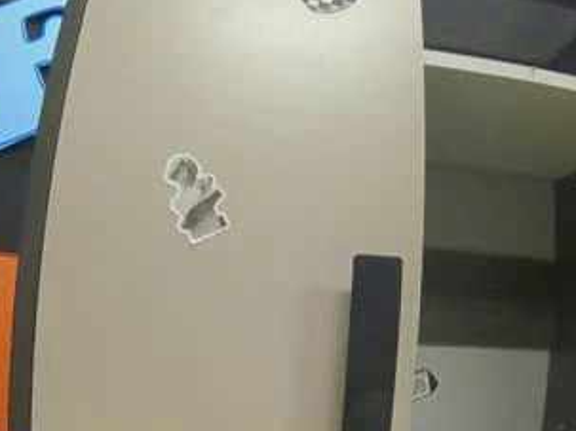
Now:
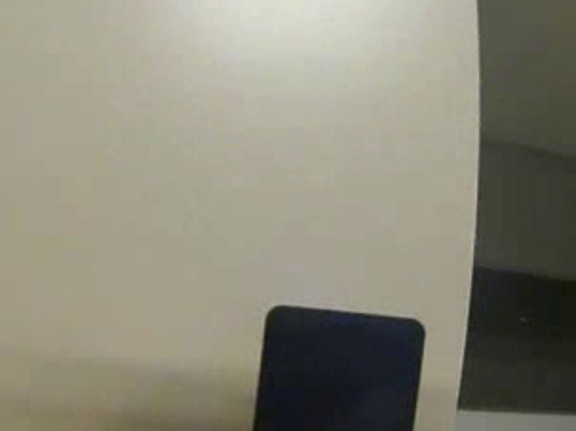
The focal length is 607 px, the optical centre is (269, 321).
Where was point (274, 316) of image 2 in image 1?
[357, 264]
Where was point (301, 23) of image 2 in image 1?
[355, 150]
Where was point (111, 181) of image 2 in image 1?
[287, 219]
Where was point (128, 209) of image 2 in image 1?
[295, 230]
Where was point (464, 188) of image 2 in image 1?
[422, 217]
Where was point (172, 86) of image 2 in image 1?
[307, 180]
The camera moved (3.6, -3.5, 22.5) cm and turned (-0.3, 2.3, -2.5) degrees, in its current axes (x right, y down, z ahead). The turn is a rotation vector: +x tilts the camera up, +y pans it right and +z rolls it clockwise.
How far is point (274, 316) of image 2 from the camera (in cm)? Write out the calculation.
Same point in image 1: (357, 264)
Lens distortion: too large to triangulate
Depth: about 10.5 cm
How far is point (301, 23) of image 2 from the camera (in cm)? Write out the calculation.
Same point in image 1: (355, 150)
Lens distortion: too large to triangulate
Depth: about 13.6 cm
